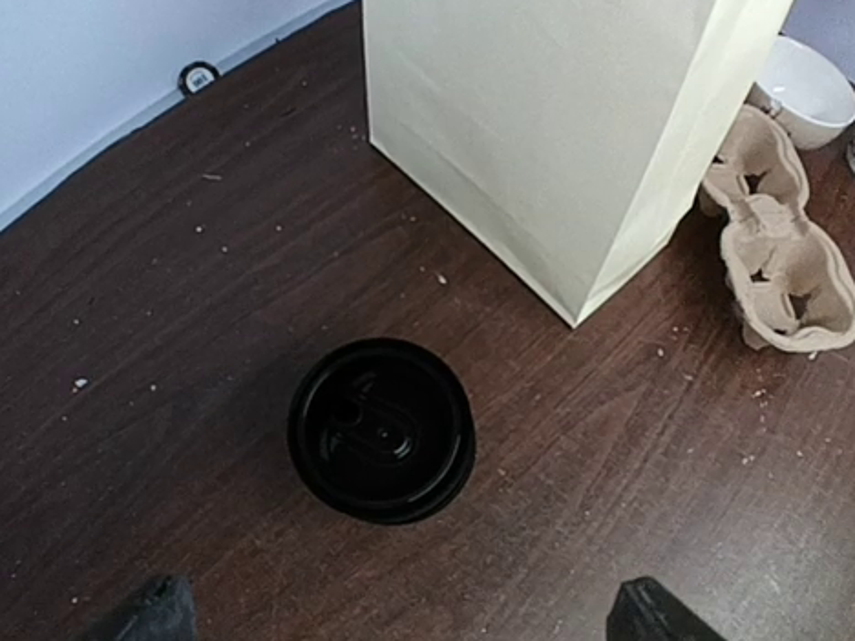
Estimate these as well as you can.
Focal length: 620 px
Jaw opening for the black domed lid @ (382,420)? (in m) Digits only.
0.090
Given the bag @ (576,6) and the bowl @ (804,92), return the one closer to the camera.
bag
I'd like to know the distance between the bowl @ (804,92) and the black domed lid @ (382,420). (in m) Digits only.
0.477
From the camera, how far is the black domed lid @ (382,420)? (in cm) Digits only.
30.7
